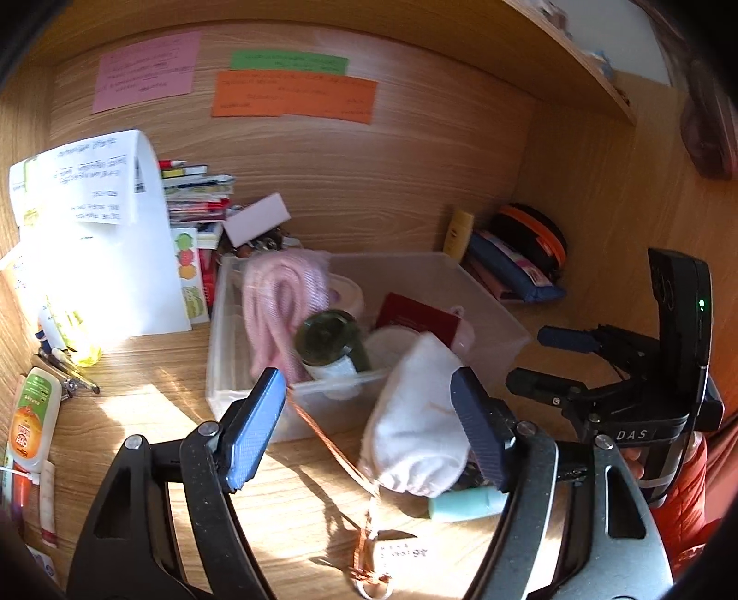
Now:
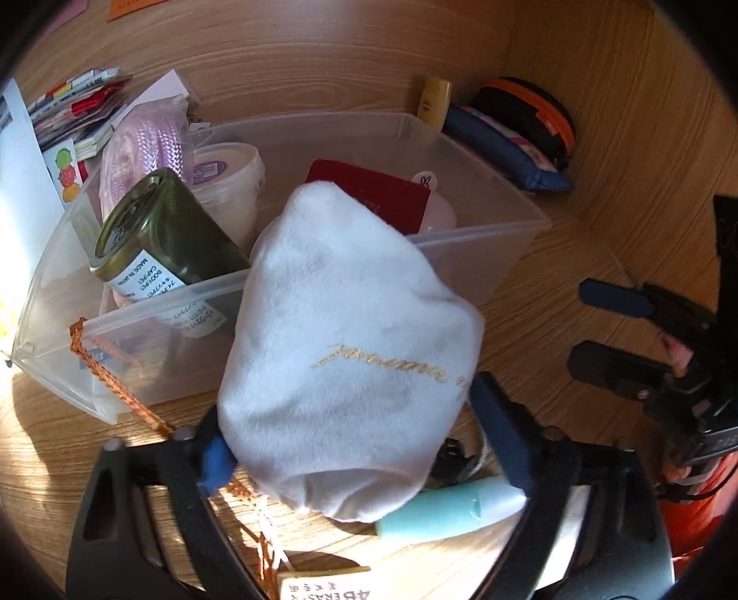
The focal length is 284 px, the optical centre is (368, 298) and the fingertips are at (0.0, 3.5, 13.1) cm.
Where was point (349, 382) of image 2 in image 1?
[433, 419]
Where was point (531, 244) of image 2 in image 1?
[520, 353]
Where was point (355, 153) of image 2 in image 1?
[410, 284]
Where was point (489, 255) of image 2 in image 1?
[493, 361]
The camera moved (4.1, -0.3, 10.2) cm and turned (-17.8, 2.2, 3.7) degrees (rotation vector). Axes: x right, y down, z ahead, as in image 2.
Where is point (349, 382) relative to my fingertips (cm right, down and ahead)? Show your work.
In image 1: (433, 419)
Lens distortion: too large to triangulate
Depth by eye ≈ 7.2 cm
Right of the camera = (x − centre x) × depth ÷ focal length = (349 − 368) × 7.2 ÷ 284 = -0.5 cm
Down from the camera = (y − centre y) × depth ÷ focal length = (382 − 298) × 7.2 ÷ 284 = 2.1 cm
From the fingertips = (right, down, depth) − fingertips = (-0.5, 2.1, 7.2) − (0.0, 3.5, 13.1) = (-0.5, -1.4, -5.9) cm
Is that point where the fingertips would close? no
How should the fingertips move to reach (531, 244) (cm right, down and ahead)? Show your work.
In image 1: (520, 353)
Lens distortion: too large to triangulate
Depth by eye ≈ 23.8 cm
Right of the camera ≈ 15.7 cm
Down from the camera ≈ -5.2 cm
From the fingertips = (right, down, depth) − fingertips = (15.7, -5.2, 23.8) − (0.0, 3.5, 13.1) = (15.7, -8.7, 10.7) cm
Is that point where the fingertips would close? no
